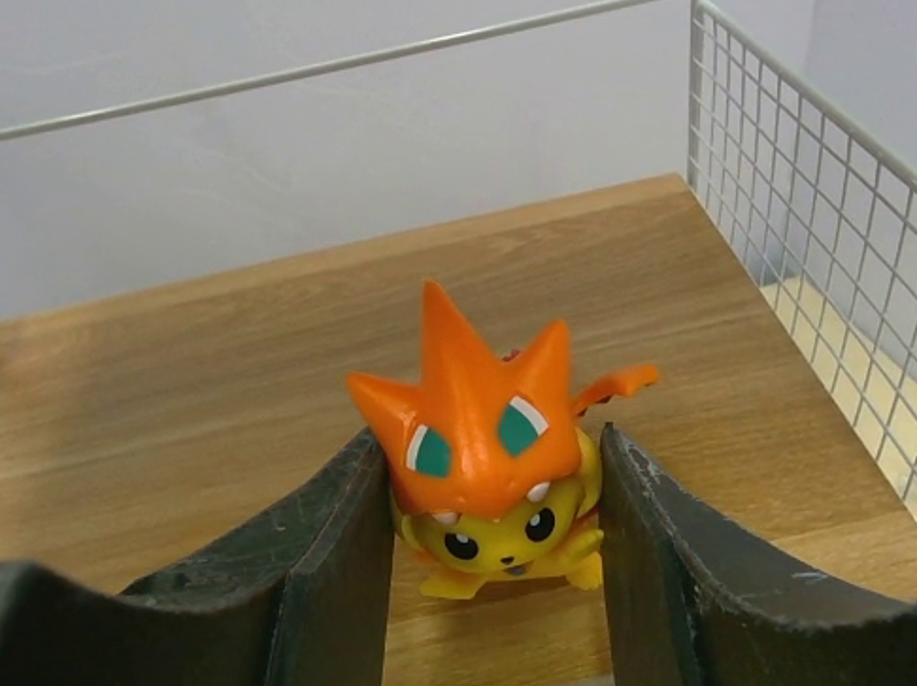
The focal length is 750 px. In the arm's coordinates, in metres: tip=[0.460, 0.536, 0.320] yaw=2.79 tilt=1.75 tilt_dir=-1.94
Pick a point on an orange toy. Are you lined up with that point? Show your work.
Orange toy: pixel (472, 428)
Where the gripper would land if lowered vertically: (498, 443)
Gap right in the picture ≈ -0.001 m
Gap up in the picture ≈ -0.017 m, ignoring height (the point only appears above the landing spot because of the viewpoint)
Picture right, in the arm's axes = (cos(yaw), sin(yaw)) = (cos(2.79), sin(2.79)) = (-0.939, 0.344)
Picture up, in the arm's axes = (-sin(yaw), cos(yaw)) = (-0.344, -0.939)
Move = gap right × picture right + gap up × picture up = -0.001 × (-0.939, 0.344) + (-0.017) × (-0.344, -0.939) = (0.007, 0.016) m
New position = tip + move = (0.460, 0.536) + (0.007, 0.016) = (0.467, 0.552) m
Length of the move = √(0.007² + 0.016²) = 0.017 m
Lined up (within 0.02 m)? 0.017 < 0.02, so yes
